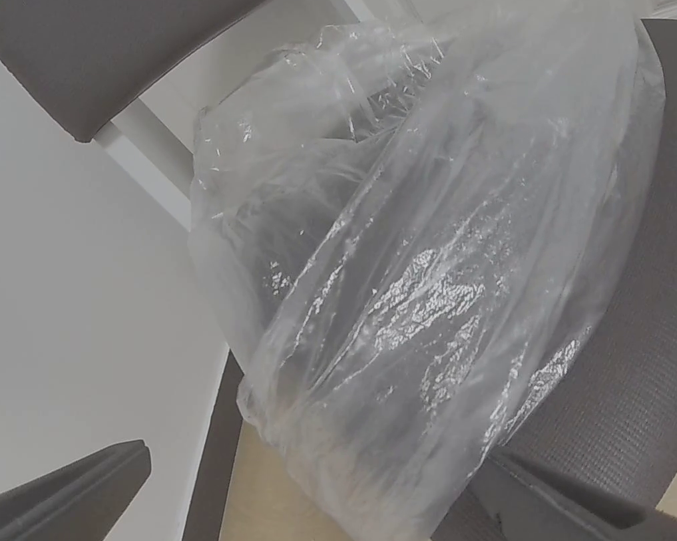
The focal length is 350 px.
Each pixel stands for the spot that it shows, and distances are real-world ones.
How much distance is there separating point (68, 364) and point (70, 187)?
36.0 cm

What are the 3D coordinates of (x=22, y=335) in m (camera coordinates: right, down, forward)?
(-0.514, 0.105, 0.421)

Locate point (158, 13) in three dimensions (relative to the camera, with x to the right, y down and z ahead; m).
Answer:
(-0.161, -0.242, 0.249)

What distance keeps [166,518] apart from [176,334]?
0.384 metres

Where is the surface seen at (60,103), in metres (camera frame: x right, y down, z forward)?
(-0.241, -0.151, 0.229)

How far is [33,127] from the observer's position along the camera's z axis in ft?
1.701

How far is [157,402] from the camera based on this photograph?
0.604 meters

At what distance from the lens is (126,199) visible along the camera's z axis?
68.9cm

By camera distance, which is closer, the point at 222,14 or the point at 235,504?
the point at 222,14

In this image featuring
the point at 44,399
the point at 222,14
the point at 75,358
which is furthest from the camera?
the point at 75,358

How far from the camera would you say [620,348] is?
0.302ft

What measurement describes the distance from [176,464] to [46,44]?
70.8 centimetres

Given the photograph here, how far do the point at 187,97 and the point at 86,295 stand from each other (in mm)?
414

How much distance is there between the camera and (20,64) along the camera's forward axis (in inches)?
7.86

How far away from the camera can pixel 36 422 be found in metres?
0.392

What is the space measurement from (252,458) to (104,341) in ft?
1.327

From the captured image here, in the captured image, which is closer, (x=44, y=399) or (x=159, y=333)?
(x=44, y=399)

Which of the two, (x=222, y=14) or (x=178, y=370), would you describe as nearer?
(x=222, y=14)

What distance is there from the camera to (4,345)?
389mm

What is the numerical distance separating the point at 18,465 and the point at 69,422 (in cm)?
11.8

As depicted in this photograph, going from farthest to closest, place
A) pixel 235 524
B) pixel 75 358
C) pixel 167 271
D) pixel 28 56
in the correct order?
pixel 167 271 > pixel 235 524 > pixel 75 358 > pixel 28 56

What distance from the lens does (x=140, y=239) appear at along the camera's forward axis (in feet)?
2.290

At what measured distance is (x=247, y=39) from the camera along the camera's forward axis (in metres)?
0.470
